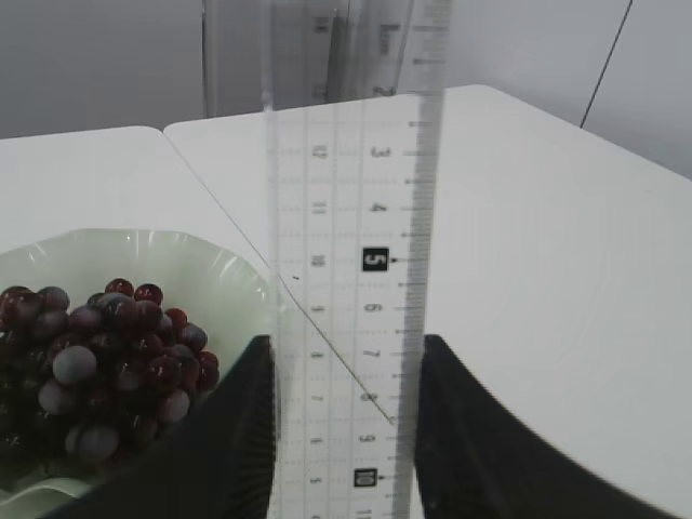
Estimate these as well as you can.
Between the surface at x=590, y=231 and the surface at x=38, y=52, what's the distance? I need it in centimetres. Answer: around 103.4 cm
Let me know how far beyond the surface at x=481, y=400 the surface at x=590, y=231 sits along the viewing direction. I need it in centimetres. Answer: around 50.2 cm
Give the depth of the surface at x=38, y=52 relative to the camera. I need it in centimetres. Answer: around 103.1 cm
Report the depth value at the surface at x=10, y=150. I need it in centimetres. Answer: around 60.3 cm
The surface at x=347, y=57 or the surface at x=584, y=43: which one is nearer the camera? Answer: the surface at x=347, y=57
Using depth, how far is the surface at x=347, y=57 from the surface at x=584, y=43? I need it in centimetres. Answer: around 91.6 cm
How far from the camera would you say the surface at x=593, y=285 is? I need it in centimetres. Answer: around 50.6 cm
